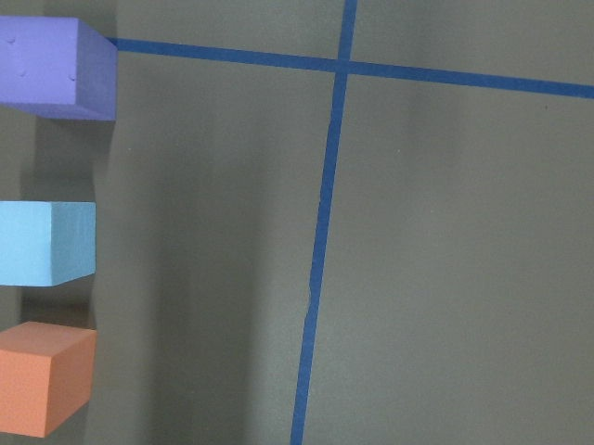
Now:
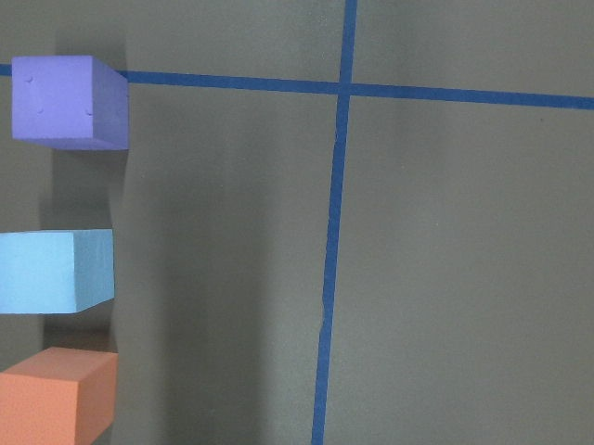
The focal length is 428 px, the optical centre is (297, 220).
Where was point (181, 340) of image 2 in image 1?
[162, 320]
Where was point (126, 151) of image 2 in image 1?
[113, 122]
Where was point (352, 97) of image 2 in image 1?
[350, 76]
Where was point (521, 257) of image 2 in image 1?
[516, 249]
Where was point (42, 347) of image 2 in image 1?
[18, 321]
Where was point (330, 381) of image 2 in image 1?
[314, 368]
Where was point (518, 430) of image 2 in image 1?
[503, 426]
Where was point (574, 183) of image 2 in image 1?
[575, 175]
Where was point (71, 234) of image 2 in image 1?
[49, 204]
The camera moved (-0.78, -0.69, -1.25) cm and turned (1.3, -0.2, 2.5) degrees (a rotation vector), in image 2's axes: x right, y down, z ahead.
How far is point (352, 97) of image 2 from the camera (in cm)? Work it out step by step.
Match in image 1: (350, 76)
Lens distortion: small
With the camera's turn undone = (350, 76) rotated by (-1.3, 0.2, -2.5) degrees = (345, 84)
Disparity in y = 84 - 97 = -13 px
Pixels from centre = 84 - 220 = -136 px
Depth = (focal length * move down - pixels from centre * move ahead) / disparity = (428 * (-0.69) - (-136) * (-1.25)) / (-13) = (-295.32 - 170) / (-13) = -465.32 / (-13) = 35.8 cm
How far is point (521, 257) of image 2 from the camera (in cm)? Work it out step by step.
Match in image 1: (516, 249)
Lens distortion: small
With the camera's turn undone = (516, 249) rotated by (-1.3, 0.2, -2.5) degrees = (520, 249)
Disparity in y = 249 - 257 = -8 px, too small to triangulate
Estimated depth: about 35.9 cm
